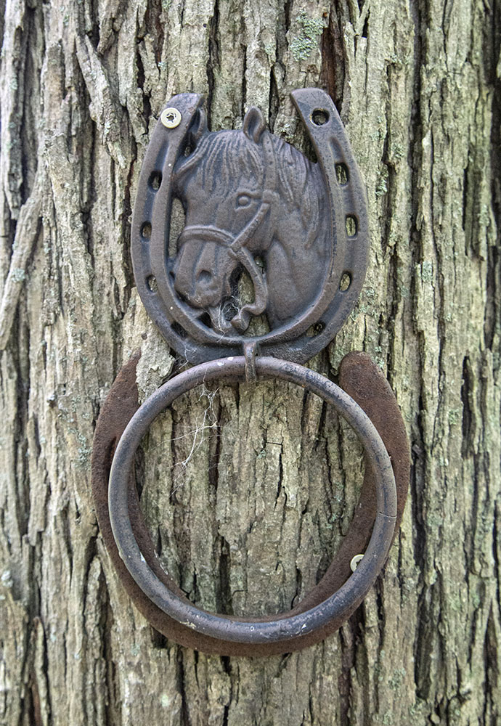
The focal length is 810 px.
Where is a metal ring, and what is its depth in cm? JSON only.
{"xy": [234, 624], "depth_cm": 33.2}
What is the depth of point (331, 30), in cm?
34.7
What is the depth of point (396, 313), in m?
0.36
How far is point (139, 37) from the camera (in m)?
0.35
